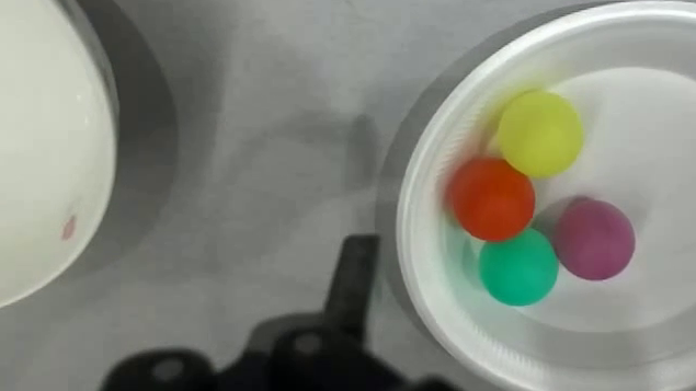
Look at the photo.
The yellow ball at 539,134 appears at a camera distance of 362 mm.
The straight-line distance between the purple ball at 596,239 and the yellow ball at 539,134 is 59 mm.
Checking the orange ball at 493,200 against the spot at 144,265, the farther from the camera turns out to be the spot at 144,265.
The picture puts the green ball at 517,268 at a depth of 382 mm.
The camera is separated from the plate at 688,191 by 396 mm.
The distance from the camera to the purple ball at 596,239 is 374 mm.
